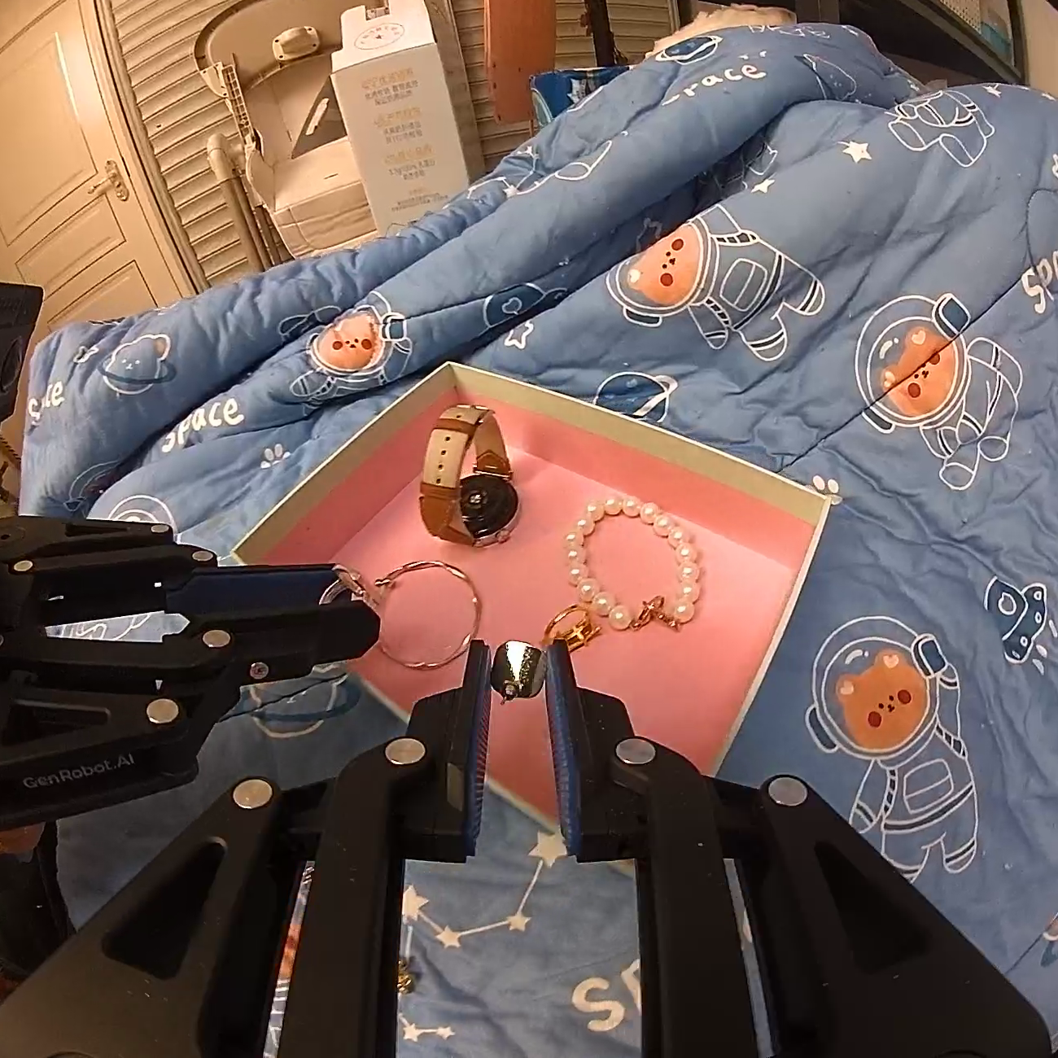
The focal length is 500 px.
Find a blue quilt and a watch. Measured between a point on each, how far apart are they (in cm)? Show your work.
Blue quilt: at (898, 295), depth ~ 17.1 cm
Watch: at (477, 512), depth ~ 23.5 cm
Gap in the image plane ~ 22.9 cm
Depth gap = 23.5 - 17.1 = 6.4 cm
Straight-line distance = sqrt(gap in the image plane**2 + depth gap**2) = sqrt(22.9**2 + 6.4**2) = 23.8 cm
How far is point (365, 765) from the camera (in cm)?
7.4
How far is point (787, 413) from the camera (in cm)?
23.3
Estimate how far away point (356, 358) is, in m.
0.292
